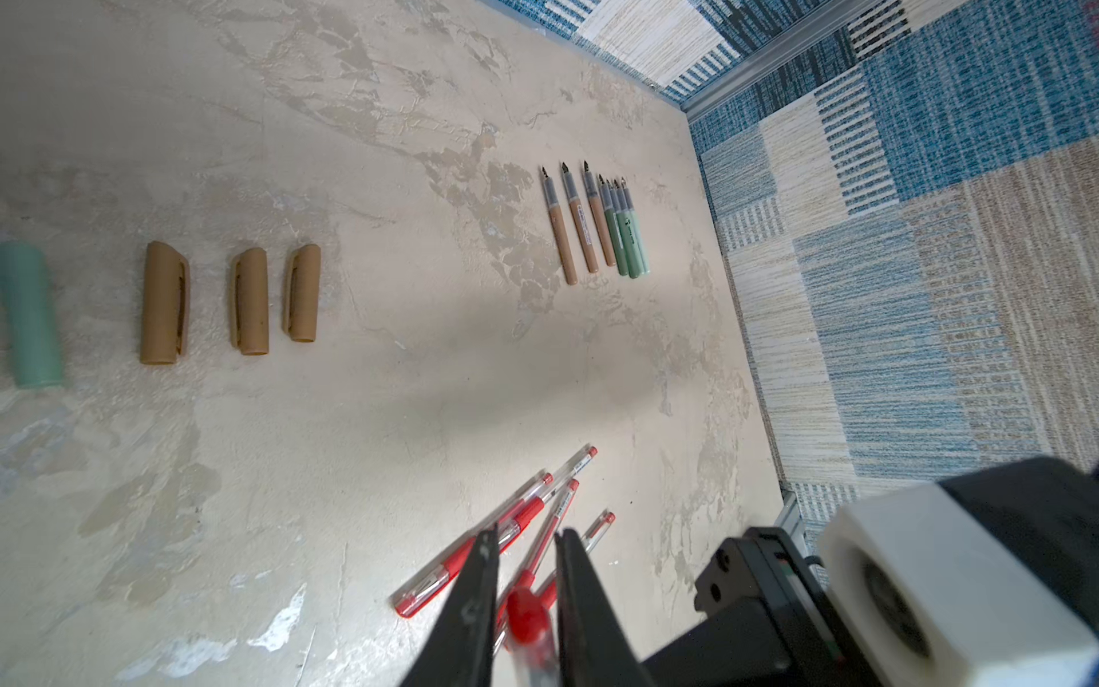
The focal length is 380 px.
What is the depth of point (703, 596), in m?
0.165
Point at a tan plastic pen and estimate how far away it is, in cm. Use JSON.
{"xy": [547, 182], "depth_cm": 42.0}
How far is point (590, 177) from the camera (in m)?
0.472
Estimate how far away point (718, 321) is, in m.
0.655
